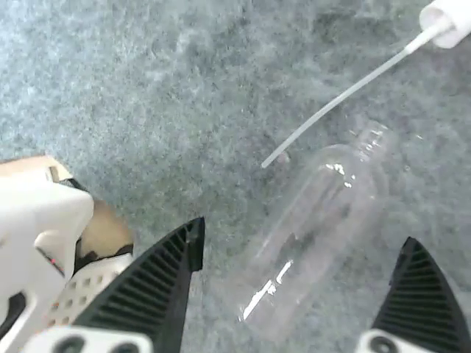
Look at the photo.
<question>How wide is the bottle where the fingers would close on it? Use millimeters. Digits only.</question>
<answer>46</answer>
<question>how big is the bottle lengthwise
Use millimeters. Digits only.</question>
<answer>136</answer>
<question>please estimate depth for the bottle
Use millimeters. Digits only.</question>
<answer>183</answer>
